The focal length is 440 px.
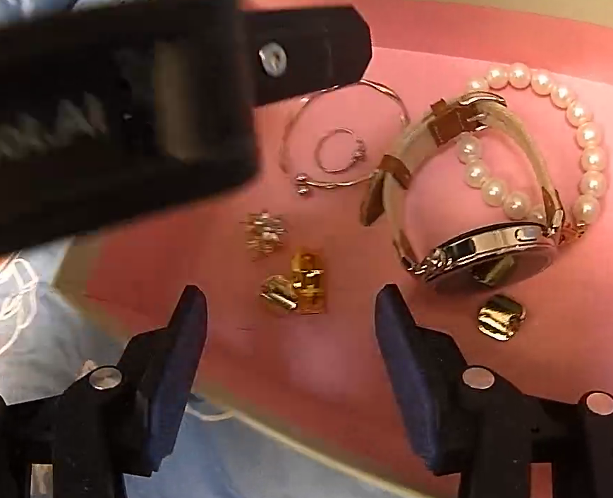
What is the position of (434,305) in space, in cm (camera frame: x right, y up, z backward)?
(4.2, -2.0, -14.0)

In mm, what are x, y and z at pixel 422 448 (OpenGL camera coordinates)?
(23, -41, -79)

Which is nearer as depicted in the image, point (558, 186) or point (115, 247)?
point (558, 186)

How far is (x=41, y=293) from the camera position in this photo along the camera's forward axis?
19.6cm

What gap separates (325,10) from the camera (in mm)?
81

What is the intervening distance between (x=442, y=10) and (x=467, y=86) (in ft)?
0.10

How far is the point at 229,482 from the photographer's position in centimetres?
14.5

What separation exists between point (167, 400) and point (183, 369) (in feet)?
0.04

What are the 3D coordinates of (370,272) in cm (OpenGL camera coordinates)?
(2.2, -0.8, -15.1)

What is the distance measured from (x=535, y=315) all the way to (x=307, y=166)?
0.338ft

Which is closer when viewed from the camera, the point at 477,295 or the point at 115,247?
the point at 477,295

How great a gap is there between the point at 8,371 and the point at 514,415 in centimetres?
23.8

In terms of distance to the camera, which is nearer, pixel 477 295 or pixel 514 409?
pixel 514 409

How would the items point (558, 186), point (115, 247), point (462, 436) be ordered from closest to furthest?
point (462, 436) < point (558, 186) < point (115, 247)

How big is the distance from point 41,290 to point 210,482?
0.427 ft

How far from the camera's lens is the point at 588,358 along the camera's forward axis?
0.12 metres

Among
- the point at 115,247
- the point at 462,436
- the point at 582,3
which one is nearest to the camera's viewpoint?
the point at 462,436

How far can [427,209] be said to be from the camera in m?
0.15

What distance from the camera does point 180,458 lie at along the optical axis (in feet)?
0.51

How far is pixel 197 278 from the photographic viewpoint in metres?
0.17

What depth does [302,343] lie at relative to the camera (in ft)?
0.50

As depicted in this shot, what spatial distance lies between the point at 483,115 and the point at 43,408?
5.76 inches

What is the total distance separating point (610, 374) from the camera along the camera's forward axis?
0.11 metres
